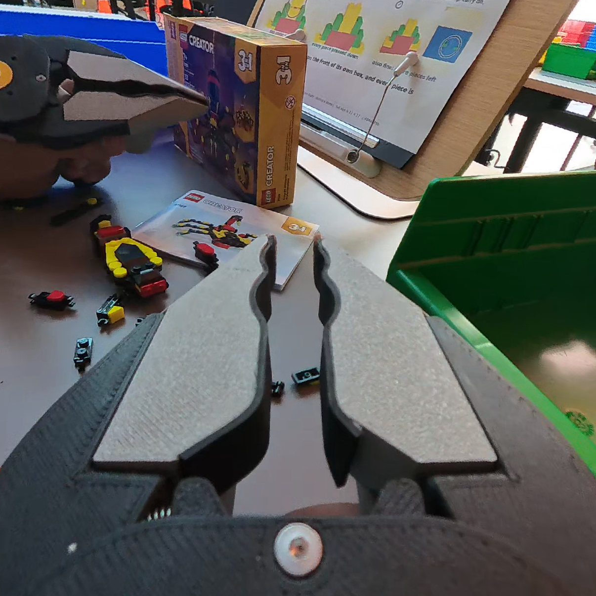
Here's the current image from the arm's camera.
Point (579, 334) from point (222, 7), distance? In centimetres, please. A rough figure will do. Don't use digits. one hundred eighty-six centimetres
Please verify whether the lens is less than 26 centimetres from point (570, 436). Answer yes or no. yes
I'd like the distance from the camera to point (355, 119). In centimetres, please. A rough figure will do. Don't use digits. thirty-four centimetres
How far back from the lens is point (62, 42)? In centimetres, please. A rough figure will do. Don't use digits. twenty-eight centimetres
